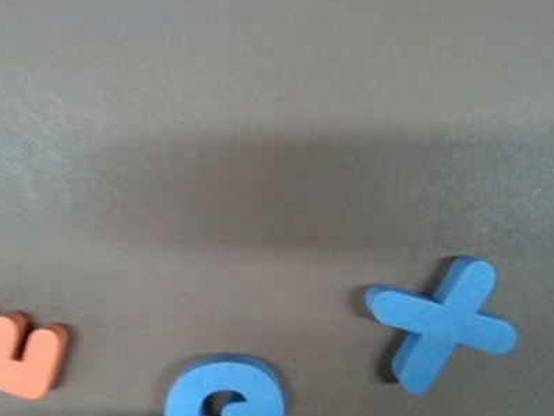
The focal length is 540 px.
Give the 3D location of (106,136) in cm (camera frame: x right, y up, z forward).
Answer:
(-4.4, 1.9, 13.9)

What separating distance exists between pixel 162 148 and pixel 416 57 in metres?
0.069

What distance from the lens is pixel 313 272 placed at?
0.146m

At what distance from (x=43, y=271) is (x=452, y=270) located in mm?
109

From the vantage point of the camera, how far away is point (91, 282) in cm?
14.1

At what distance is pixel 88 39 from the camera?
137 millimetres

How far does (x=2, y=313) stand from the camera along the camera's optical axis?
139mm

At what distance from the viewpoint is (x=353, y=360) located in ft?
0.487

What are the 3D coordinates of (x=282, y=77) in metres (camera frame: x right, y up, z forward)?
(0.001, 0.033, 0.143)

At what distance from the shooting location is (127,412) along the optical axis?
0.470 ft

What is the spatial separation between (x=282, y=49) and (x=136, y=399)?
0.101 metres

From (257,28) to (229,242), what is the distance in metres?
0.055

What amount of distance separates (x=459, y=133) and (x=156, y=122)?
7.8 cm

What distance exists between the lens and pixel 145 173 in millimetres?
140

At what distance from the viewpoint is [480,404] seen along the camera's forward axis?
0.500 feet

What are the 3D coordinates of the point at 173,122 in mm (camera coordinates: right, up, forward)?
(-27, 22, 141)

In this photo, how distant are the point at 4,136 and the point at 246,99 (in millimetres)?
63

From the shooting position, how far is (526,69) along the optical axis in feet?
0.486
